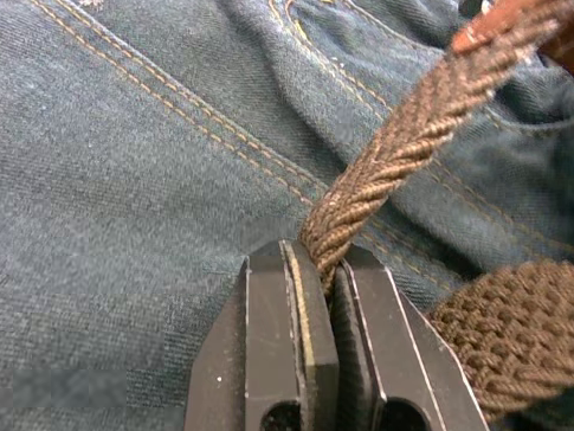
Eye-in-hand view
[request] What's the z-distance of the spot at (445,12) from the camera, in cm? Just the number.
[reply] 17.7
[request] The brown woven strap at (397,141): more than 10 centimetres from the lens or not? Write 1 for yes and 0 for no.
[reply] 0
[request] What depth would a depth sensor at the camera report for the spot at (236,169), in cm? Just the number.
[reply] 12.7
[request] How much deeper does the spot at (554,185) sit in the image than the spot at (518,418), in cm? Just the number.
[reply] 4.4
[request] From this vantage point, how far off is the spot at (502,173), in cm? Just the number.
[reply] 13.4
[request] Estimate how far from the lens the spot at (452,60) is. Give it in cm. Just the number.
[reply] 7.9
[request] Distance of the spot at (518,418) relative to the brown woven strap at (397,141), in cm? Just the number.
[reply] 5.6
